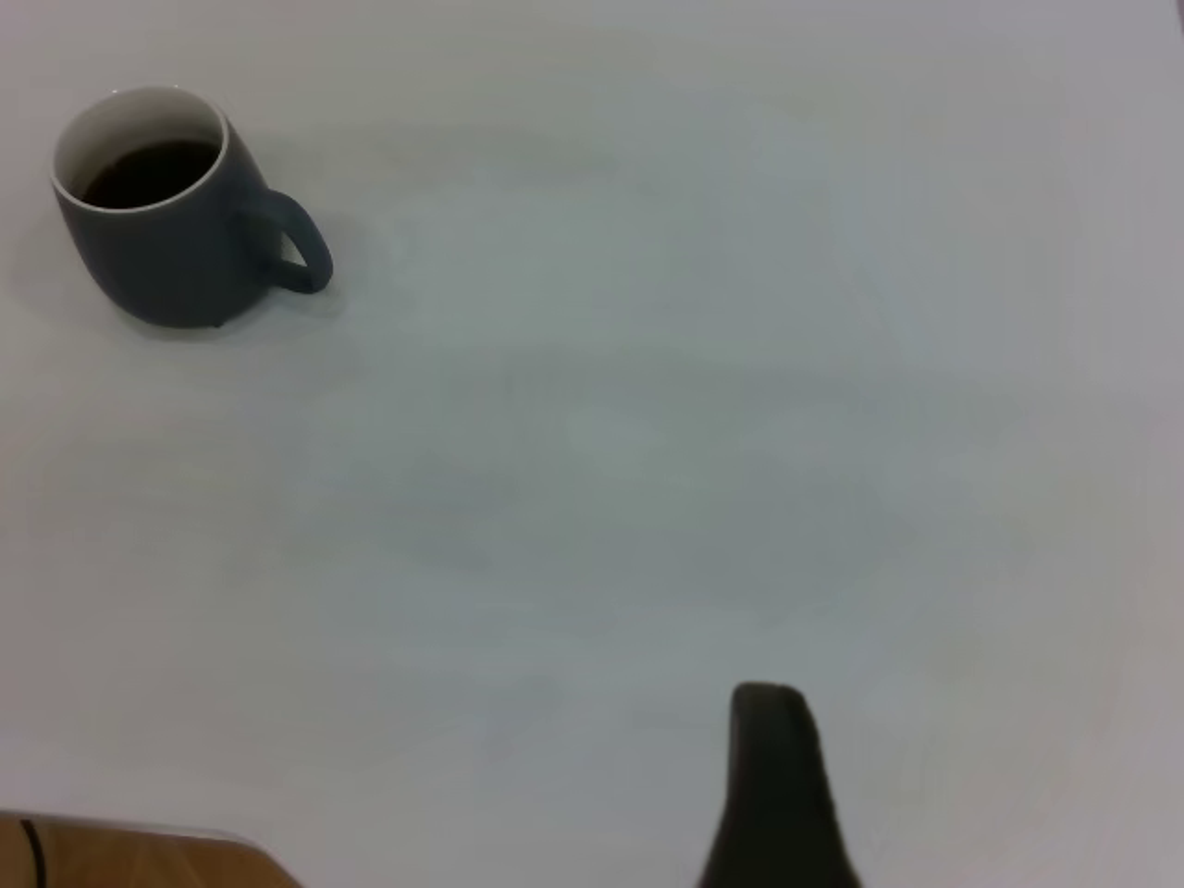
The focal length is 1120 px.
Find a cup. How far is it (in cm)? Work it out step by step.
Position in the image: (167, 239)
Endpoints: (101, 285), (252, 158)
Size in pixels = sqrt((252 - 101)**2 + (285 - 158)**2) = 197 px
Physical size ~ 10.0 cm
Distance = focal length * physical size / size in pixels = 1120 * 10.0 / 197 = 56.9 cm
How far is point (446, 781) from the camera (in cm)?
46.1
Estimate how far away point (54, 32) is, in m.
0.679
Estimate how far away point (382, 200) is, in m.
0.616
